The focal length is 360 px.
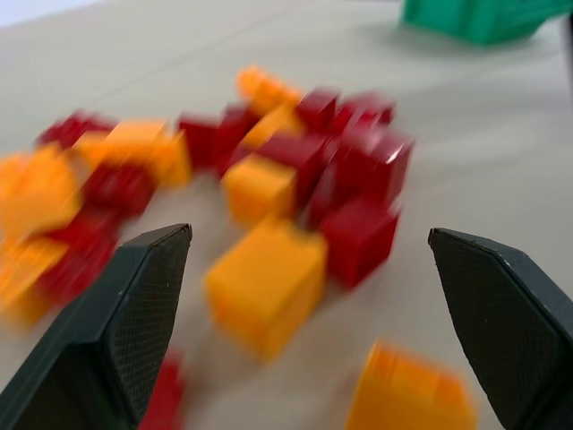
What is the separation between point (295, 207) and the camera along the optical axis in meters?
0.193

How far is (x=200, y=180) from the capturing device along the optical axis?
23.0 centimetres

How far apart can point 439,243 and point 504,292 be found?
3.0 centimetres

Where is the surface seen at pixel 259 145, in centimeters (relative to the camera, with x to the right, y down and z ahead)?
(-1.6, -4.1, 20.7)

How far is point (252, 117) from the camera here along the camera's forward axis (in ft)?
0.762

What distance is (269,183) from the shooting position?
176 mm

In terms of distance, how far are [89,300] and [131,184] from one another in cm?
14.2

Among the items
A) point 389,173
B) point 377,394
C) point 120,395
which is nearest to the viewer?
point 120,395

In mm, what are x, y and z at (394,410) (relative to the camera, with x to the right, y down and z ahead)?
(32, 59, 105)

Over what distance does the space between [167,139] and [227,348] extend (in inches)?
5.15

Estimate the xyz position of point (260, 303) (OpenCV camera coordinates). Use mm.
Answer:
(-9, 31, 124)

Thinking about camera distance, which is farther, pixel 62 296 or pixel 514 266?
pixel 62 296

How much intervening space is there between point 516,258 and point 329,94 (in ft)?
0.640

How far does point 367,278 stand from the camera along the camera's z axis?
161 millimetres

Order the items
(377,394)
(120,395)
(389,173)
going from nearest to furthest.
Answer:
(120,395)
(377,394)
(389,173)

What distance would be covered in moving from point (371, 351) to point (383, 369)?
0.063 ft

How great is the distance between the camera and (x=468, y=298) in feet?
0.268

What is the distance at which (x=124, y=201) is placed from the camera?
0.622ft

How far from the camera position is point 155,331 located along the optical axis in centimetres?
7.4

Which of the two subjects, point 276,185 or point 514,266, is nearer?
point 514,266

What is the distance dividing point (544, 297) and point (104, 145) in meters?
0.211

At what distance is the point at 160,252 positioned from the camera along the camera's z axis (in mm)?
78
